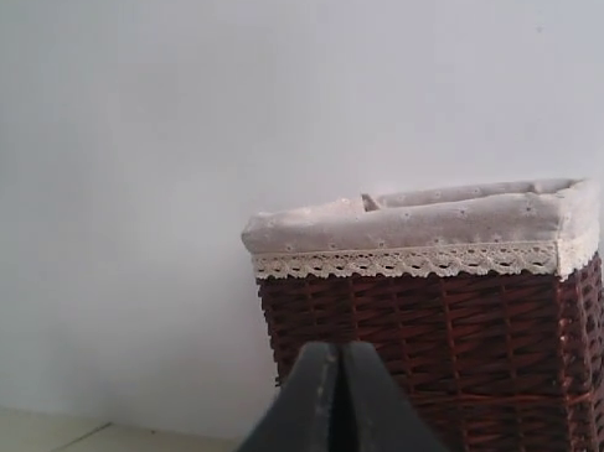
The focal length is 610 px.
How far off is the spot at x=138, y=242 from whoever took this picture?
around 100.6 cm

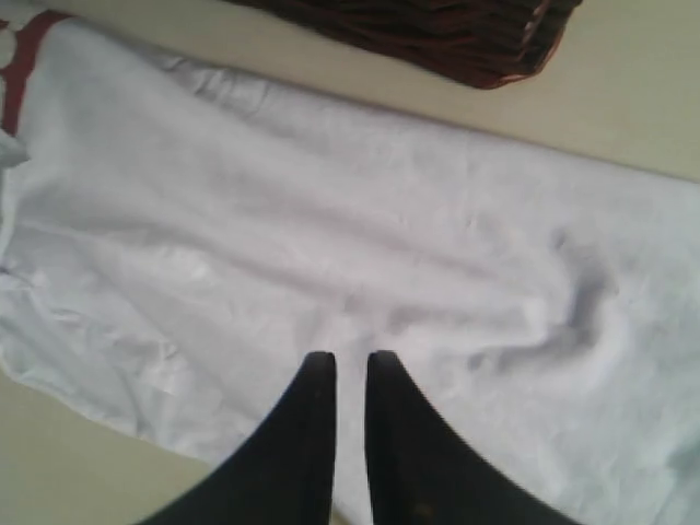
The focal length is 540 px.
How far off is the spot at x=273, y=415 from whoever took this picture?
around 8.9 cm

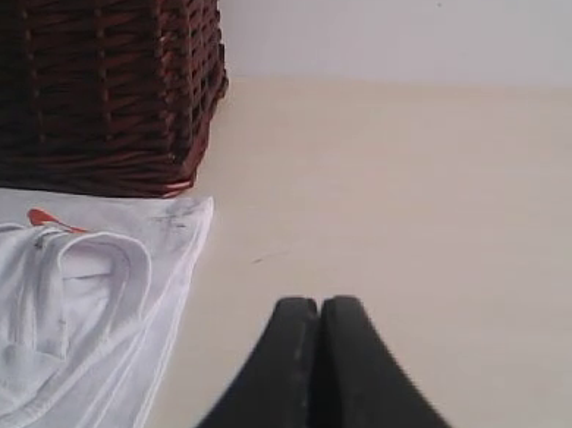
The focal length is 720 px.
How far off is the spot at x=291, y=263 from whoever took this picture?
around 46.5 cm

